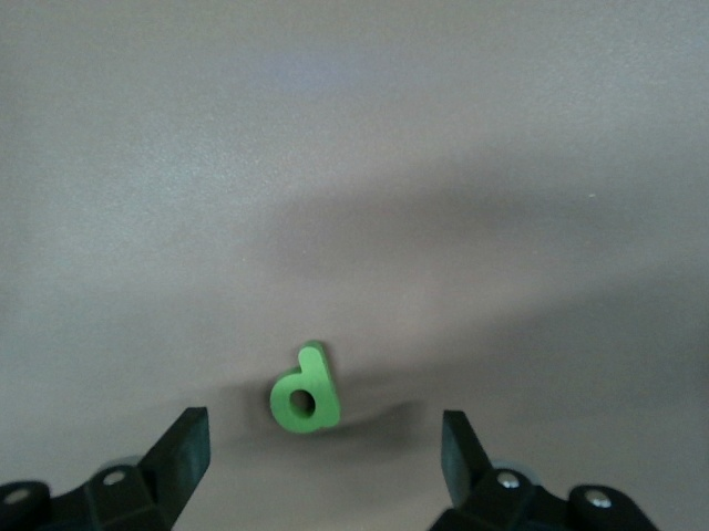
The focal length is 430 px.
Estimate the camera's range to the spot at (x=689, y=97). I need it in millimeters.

145 mm

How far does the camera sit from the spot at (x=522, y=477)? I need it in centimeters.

10.6 cm

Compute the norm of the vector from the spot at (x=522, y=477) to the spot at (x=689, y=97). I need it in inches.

5.4 in

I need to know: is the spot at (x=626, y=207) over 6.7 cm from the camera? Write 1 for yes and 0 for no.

1

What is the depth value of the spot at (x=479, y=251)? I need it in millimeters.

156 mm

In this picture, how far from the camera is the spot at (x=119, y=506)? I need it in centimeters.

9.8 cm

